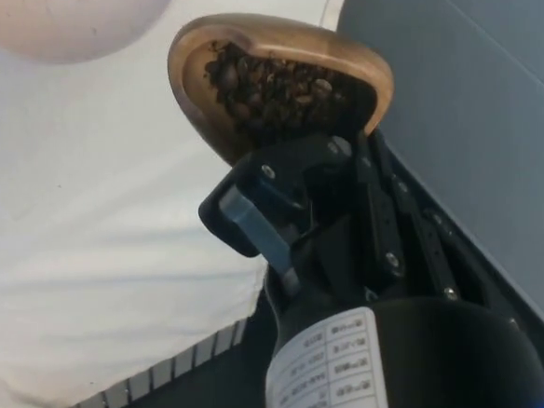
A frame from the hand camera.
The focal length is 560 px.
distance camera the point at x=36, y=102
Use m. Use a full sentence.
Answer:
The point at x=36, y=102 appears at a camera distance of 0.390 metres.
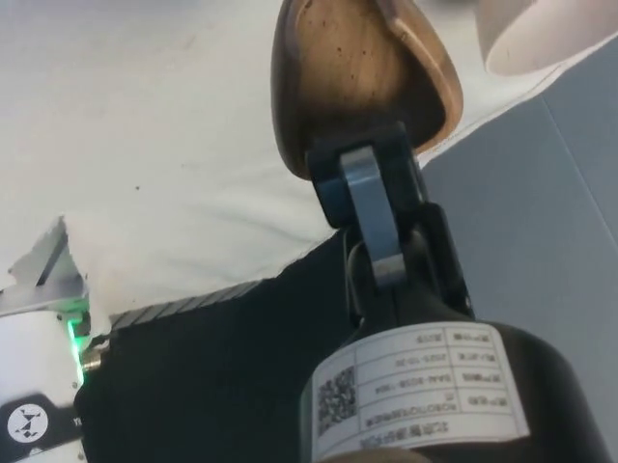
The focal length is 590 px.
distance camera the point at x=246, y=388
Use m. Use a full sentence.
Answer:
The point at x=246, y=388 appears at a camera distance of 1.077 metres.
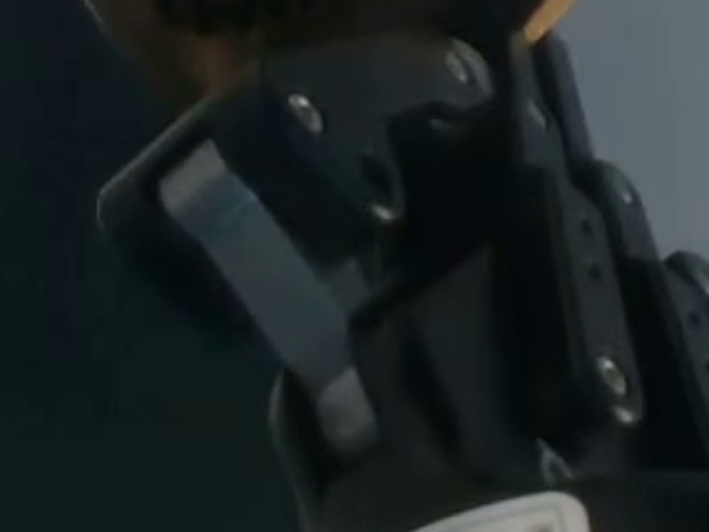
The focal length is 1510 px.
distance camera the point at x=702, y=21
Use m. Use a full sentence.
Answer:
The point at x=702, y=21 appears at a camera distance of 1.157 metres.
